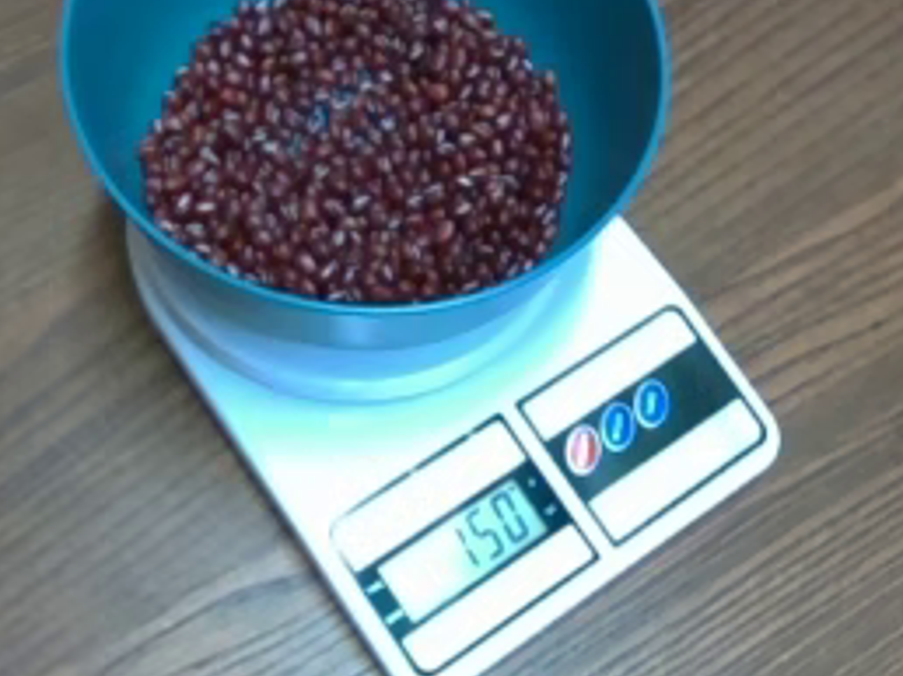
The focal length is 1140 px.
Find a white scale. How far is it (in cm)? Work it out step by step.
Position in the image: (491, 464)
Edges: (265, 478), (632, 234)
Span in pixels = √((632 − 265)² + (478 − 234)²) = 441 px
Real span ≈ 14.9 cm
Depth = focal length × real span / span in pixels = 1140 × 14.9 / 441 = 38.5 cm
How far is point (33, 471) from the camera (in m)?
0.36
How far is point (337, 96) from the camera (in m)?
0.36
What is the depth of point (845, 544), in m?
0.38
